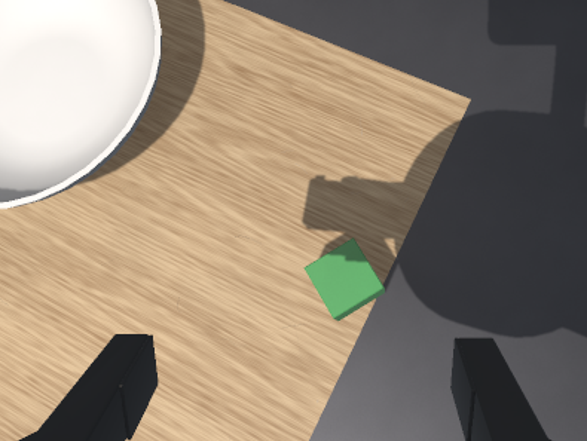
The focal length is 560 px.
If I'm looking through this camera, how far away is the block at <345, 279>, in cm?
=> 24.4 centimeters
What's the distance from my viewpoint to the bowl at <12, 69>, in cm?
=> 32.3 centimeters
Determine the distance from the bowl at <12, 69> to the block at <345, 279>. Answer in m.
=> 0.226 meters
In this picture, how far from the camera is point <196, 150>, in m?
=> 0.298 meters
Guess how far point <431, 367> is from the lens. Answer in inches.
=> 10.0 inches
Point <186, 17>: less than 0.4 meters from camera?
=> yep
